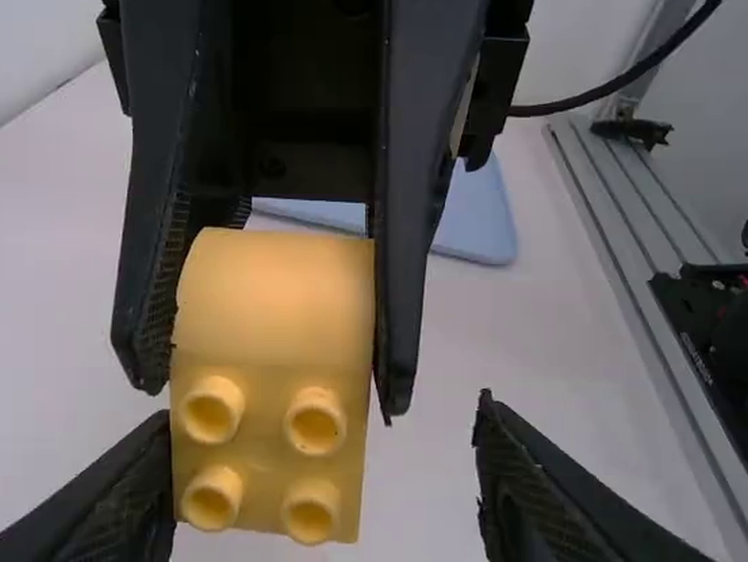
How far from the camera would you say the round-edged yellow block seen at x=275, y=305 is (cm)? 7.8 cm
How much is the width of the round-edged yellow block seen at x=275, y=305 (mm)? 30 mm
